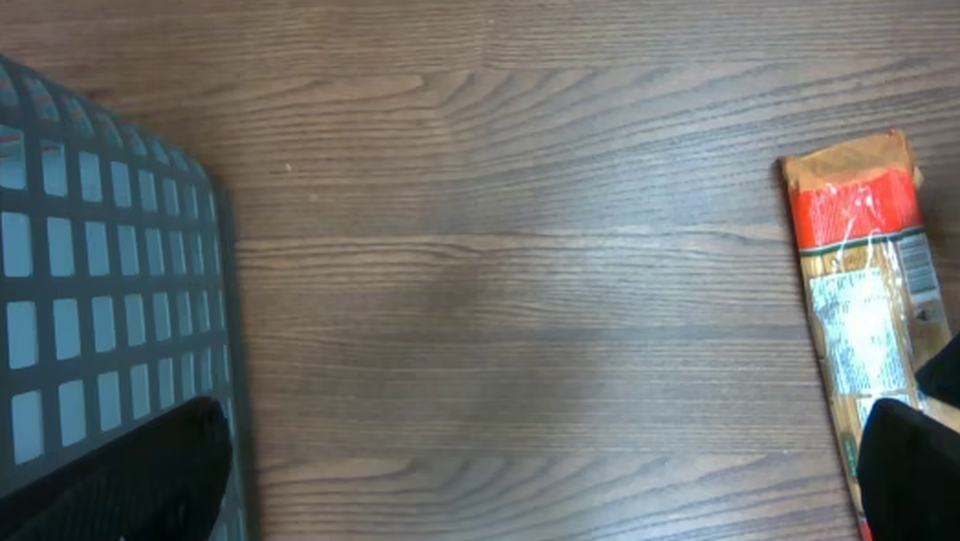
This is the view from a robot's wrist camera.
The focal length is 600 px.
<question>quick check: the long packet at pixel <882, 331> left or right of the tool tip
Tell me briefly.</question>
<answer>I'm going with right.</answer>
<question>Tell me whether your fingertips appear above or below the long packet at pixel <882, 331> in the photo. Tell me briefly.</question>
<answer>In the photo, the fingertips are below the long packet at pixel <882, 331>.</answer>
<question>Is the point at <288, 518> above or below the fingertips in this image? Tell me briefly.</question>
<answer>The point at <288, 518> appears below the fingertips in the image.</answer>
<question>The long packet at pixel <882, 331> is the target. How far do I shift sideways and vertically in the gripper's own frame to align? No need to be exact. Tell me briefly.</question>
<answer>Go 234 millimeters to the right and 168 millimeters down.</answer>
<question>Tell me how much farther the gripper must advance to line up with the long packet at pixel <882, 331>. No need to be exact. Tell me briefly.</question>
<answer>That'd be 255 millimeters.</answer>
